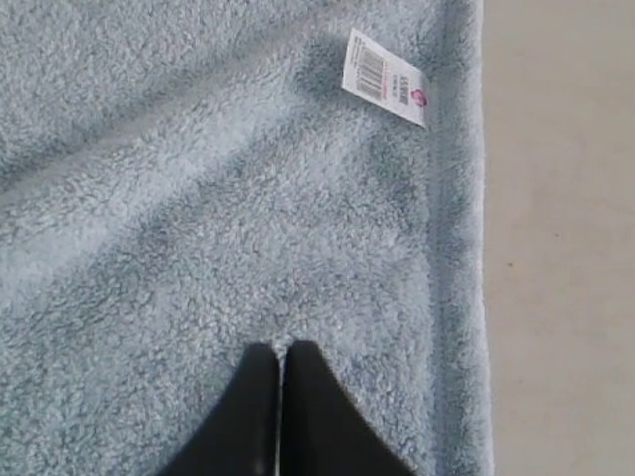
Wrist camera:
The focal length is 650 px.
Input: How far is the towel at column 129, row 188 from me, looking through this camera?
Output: 23.7 cm
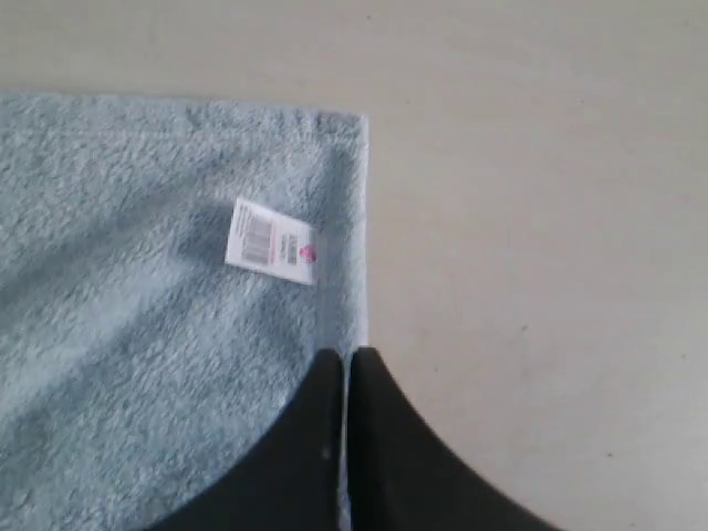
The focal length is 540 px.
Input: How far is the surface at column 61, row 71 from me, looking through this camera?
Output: 23.5 cm
